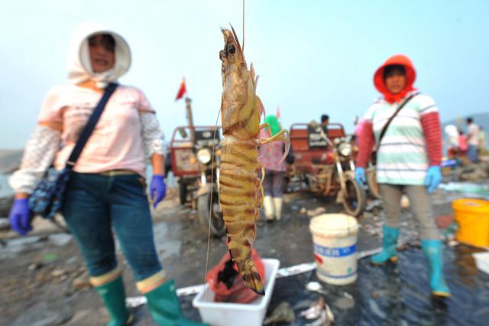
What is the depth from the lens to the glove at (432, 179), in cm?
122.0
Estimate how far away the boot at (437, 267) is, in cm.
120.5
